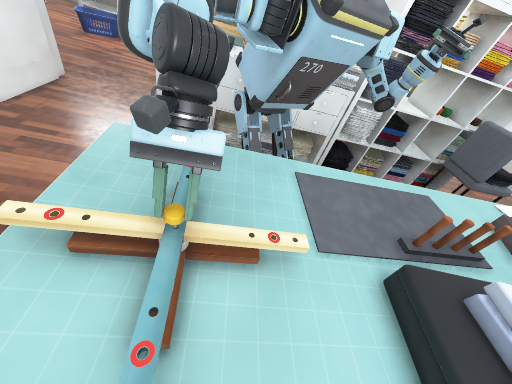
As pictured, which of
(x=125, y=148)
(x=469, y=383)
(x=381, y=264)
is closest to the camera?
(x=469, y=383)

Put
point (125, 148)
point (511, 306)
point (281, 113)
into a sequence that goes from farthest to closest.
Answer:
point (281, 113) > point (125, 148) > point (511, 306)

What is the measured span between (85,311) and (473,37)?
2.436m

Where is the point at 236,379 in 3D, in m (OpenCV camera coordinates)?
(-0.025, 0.240, 0.282)

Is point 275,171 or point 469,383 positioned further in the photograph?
point 275,171

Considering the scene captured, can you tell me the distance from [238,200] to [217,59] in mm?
315

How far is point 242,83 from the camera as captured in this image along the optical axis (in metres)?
1.627

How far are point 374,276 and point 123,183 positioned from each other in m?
0.560

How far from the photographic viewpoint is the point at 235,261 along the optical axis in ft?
1.296

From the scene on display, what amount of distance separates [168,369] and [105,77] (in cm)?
310.5

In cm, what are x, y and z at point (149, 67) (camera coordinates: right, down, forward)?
(-146.4, -171.2, 302.8)

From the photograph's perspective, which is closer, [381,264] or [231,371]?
[231,371]

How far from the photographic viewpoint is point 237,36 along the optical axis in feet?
5.968

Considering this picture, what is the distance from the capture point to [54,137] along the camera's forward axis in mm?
1596

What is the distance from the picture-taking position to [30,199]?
1.208 m

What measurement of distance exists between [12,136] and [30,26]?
3.427ft

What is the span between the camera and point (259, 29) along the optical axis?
2.045 feet

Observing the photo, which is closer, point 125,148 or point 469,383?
point 469,383

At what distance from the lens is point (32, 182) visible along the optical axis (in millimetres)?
1287

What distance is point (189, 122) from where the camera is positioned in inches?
10.21

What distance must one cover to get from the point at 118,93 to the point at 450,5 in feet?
9.194

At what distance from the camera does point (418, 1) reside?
53.15 inches

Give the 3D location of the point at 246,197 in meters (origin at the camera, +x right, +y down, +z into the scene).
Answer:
(-0.023, 0.013, 0.530)
